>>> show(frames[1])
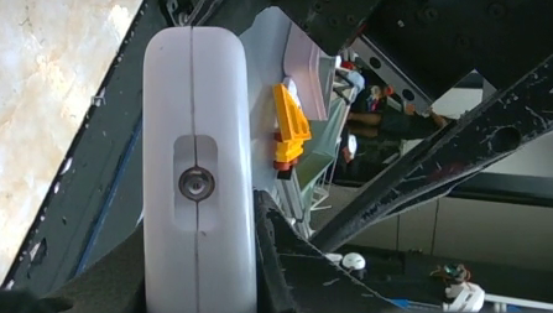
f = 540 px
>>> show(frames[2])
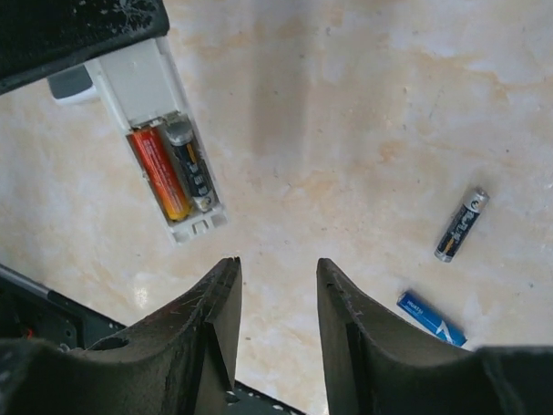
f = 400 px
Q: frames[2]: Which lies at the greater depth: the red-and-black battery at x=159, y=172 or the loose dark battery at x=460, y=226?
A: The loose dark battery
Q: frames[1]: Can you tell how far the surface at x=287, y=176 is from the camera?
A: Around 942 millimetres
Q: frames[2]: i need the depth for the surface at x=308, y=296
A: Around 268 millimetres
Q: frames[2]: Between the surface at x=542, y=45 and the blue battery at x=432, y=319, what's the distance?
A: Around 152 millimetres
